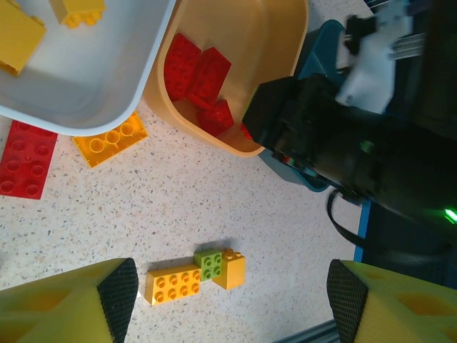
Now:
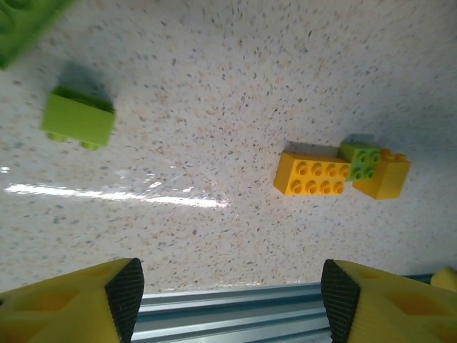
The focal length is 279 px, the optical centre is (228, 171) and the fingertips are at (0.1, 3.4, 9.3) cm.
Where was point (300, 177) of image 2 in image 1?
[161, 289]
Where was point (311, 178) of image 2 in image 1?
[171, 287]
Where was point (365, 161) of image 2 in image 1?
[212, 263]
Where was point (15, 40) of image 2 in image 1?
out of view
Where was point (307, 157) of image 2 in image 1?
[166, 271]
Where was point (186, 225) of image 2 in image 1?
out of view
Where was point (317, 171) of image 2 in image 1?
[173, 281]
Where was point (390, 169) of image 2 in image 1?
[230, 265]
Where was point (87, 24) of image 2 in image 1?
out of view
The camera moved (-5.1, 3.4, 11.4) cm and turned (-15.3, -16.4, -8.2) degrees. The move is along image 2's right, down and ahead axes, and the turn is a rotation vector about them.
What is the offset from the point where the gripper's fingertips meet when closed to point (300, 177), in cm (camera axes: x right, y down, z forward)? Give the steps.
Match in image 1: (161, 289)
Lens distortion: small
Without the rotation = (161, 289) rotated by (15.3, 16.4, 8.2) degrees = (235, 202)
Disparity in x = 235 - 300 = -65 px
Pixels from centre = 235 - 228 = 7 px
Depth = (focal length · move right - pixels from centre · move ahead) / disparity = (279 · (-5.1) - 7 · 11.4) / (-65) = (-1422.9 - 79.8) / (-65) = -1502.7 / (-65) = 23.1 cm
Right of the camera = (x - centre x) · depth / focal length = (300 - 228) · 23.1 / 279 = 6.0 cm
Down from the camera = (y - centre y) · depth / focal length = (177 - 171) · 23.1 / 279 = 0.5 cm
From the fingertips = (right, down, depth) - fingertips = (6.0, 0.5, 23.1) - (0.1, 3.4, 9.3) = (5.9, -2.9, 13.8) cm
Would the fingertips close on that exact spot? no
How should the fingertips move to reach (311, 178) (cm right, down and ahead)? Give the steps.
Match in image 1: (171, 287)
Lens distortion: small
Without the rotation = (171, 287) rotated by (15.3, 16.4, 8.2) degrees = (243, 202)
Disparity in x = 243 - 311 = -68 px
Pixels from centre = 243 - 228 = 15 px
Depth = (focal length · move right - pixels from centre · move ahead) / disparity = (279 · (-5.1) - 15 · 11.4) / (-68) = (-1422.9 - 171) / (-68) = -1593.9 / (-68) = 23.4 cm
Right of the camera = (x - centre x) · depth / focal length = (311 - 228) · 23.4 / 279 = 7.0 cm
Down from the camera = (y - centre y) · depth / focal length = (178 - 171) · 23.4 / 279 = 0.6 cm
From the fingertips = (right, down, depth) - fingertips = (7.0, 0.6, 23.4) - (0.1, 3.4, 9.3) = (6.9, -2.8, 14.1) cm
Would the fingertips close on that exact spot? no
